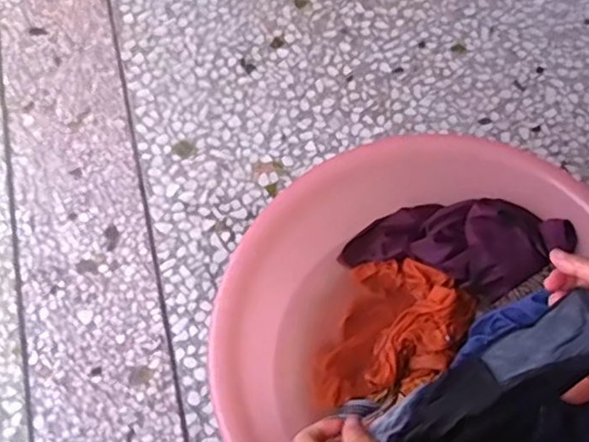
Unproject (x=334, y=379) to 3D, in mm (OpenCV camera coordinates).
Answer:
(55, 200, 798)

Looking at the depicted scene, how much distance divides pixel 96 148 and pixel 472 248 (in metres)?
0.603

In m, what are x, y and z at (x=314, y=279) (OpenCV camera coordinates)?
(0.036, 0.086, 0.930)

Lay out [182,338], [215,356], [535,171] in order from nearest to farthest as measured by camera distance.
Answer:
[215,356] < [535,171] < [182,338]

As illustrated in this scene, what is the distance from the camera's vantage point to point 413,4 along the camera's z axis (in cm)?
113.7

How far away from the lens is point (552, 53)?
3.458ft

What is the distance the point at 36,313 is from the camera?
0.934 metres

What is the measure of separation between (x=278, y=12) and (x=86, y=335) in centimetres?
62.3

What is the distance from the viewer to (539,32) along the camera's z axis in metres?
1.076

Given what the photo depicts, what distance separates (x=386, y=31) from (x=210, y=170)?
39.7 cm

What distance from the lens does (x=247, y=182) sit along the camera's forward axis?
991mm

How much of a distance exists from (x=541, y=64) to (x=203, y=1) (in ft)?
1.974

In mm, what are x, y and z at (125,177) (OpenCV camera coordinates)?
(-239, -63, 1018)

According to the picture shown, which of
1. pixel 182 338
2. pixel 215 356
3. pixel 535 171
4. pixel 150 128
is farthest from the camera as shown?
pixel 150 128

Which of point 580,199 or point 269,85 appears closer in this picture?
point 580,199

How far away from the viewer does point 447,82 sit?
3.434ft

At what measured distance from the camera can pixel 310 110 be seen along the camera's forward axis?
1.043 metres

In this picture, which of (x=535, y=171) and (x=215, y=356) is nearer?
(x=215, y=356)

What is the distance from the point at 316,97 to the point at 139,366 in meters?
0.489

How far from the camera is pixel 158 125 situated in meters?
1.059

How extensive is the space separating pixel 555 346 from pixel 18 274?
2.472 feet

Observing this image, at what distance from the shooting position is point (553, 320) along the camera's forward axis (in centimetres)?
51.0

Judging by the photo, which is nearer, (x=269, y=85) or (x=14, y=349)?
(x=14, y=349)
